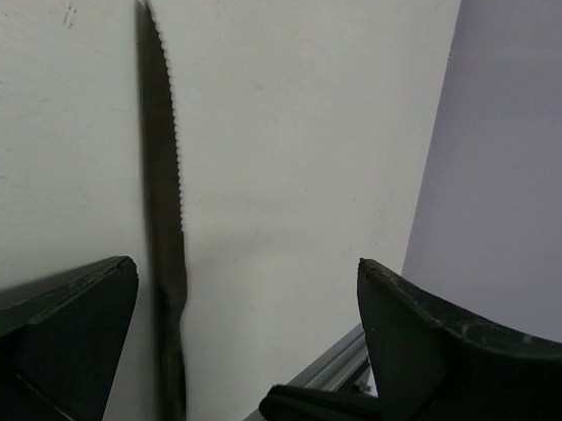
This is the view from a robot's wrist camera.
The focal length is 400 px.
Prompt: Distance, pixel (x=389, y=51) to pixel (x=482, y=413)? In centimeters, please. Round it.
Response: 37

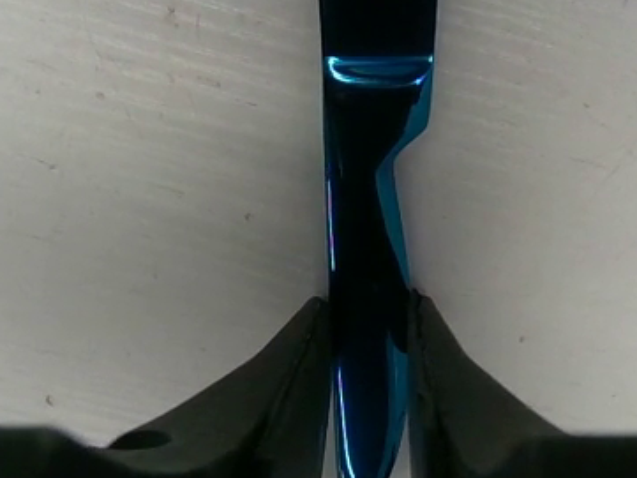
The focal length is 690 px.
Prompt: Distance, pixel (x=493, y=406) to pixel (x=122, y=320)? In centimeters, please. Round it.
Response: 9

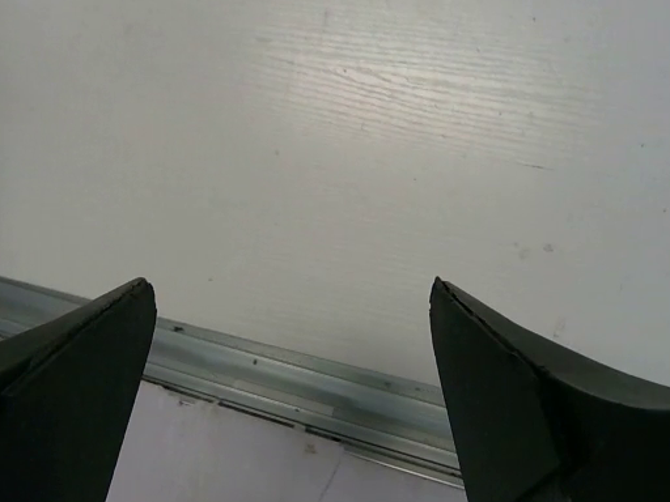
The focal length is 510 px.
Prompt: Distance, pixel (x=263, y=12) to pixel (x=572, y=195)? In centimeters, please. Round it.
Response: 24

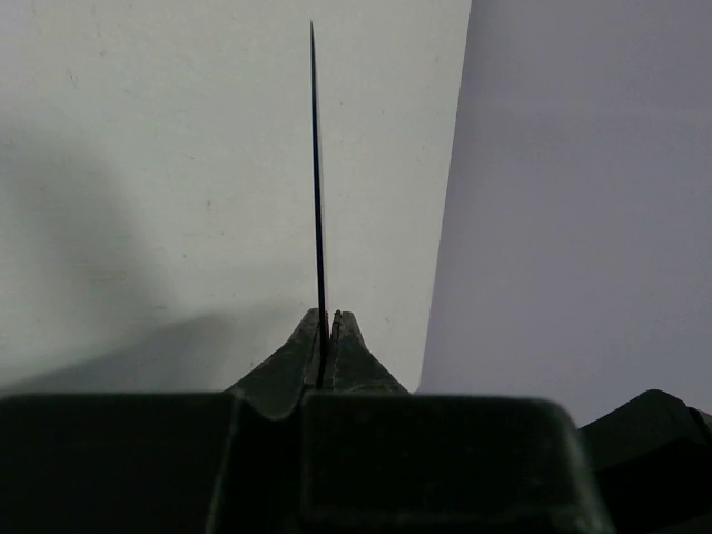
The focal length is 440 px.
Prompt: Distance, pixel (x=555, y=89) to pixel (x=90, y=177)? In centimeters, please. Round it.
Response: 66

